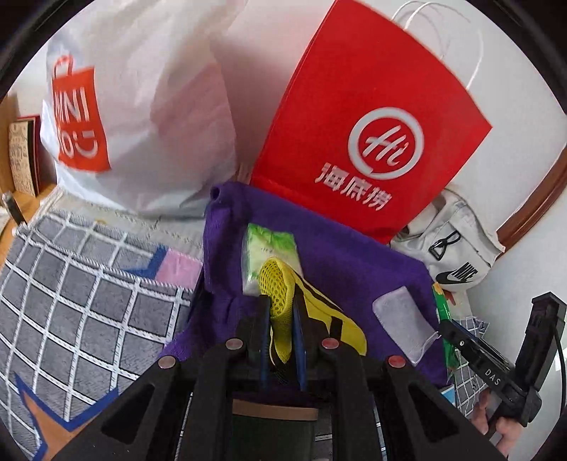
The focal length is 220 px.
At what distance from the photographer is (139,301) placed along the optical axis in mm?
160

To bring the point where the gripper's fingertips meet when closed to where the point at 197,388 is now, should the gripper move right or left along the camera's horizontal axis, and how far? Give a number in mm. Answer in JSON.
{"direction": "left", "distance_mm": 24}

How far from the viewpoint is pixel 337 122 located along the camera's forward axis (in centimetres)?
17.7

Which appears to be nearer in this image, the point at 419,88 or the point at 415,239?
the point at 419,88

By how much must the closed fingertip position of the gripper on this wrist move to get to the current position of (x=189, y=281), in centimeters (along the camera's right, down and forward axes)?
(-8.5, -0.2, 6.1)

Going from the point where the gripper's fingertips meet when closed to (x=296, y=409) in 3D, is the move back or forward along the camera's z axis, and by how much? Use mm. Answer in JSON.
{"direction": "back", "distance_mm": 21}

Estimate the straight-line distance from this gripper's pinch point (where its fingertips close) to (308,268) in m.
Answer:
0.125

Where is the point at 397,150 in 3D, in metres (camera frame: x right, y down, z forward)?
(0.123, -0.100, 0.188)

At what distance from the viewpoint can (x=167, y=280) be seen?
0.182 metres

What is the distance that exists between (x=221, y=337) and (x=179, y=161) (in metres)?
0.149

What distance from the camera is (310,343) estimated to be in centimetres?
7.6

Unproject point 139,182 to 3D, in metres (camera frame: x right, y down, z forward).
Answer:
(-0.119, -0.054, 0.153)

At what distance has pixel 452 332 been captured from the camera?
16.9 centimetres

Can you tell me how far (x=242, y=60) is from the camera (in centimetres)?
20.1

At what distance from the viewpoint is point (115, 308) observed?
14.5 centimetres

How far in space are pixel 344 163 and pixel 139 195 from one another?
20.6 centimetres

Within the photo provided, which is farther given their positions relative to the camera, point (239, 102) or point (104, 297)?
point (239, 102)

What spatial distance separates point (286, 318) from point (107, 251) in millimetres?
185

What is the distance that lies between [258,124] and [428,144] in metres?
0.219

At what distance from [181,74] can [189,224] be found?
161mm

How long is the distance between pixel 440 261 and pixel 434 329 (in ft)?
0.393

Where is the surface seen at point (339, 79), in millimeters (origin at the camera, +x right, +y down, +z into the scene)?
(51, -145, 143)

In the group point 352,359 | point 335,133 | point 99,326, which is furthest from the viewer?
point 335,133

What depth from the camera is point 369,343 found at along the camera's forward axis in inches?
8.78

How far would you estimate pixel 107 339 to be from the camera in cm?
12.8

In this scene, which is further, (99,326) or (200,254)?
(200,254)

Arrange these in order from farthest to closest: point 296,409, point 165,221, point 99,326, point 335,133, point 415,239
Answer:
point 415,239 → point 165,221 → point 335,133 → point 99,326 → point 296,409
